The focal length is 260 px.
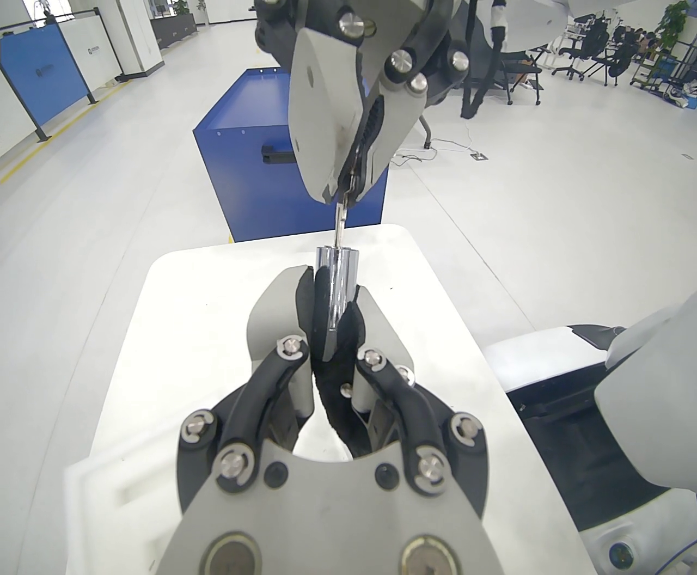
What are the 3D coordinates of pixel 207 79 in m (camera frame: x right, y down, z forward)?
(-1.931, -3.268, 3.798)

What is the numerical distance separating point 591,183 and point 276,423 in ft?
10.054

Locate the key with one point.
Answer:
(340, 220)

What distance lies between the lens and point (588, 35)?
393.6 centimetres

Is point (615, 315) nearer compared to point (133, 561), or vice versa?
point (133, 561)

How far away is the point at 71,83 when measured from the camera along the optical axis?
3.086 m

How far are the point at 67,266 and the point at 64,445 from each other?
3.519 ft

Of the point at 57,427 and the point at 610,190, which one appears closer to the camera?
the point at 57,427

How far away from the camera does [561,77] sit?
14.199 ft

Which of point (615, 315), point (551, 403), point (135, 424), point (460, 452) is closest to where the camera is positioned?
point (460, 452)

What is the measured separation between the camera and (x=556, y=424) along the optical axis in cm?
62.6

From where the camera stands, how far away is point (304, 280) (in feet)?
0.376

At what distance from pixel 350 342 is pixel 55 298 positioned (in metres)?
1.911

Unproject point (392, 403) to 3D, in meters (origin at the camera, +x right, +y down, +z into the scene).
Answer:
(0.017, 0.033, 0.076)

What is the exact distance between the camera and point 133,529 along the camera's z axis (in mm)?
263

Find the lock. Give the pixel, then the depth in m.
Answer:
[337,289], 0.112 m

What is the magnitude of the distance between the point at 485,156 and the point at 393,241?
2365mm

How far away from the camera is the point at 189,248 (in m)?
1.516

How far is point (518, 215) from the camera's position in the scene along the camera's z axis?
1.749 m
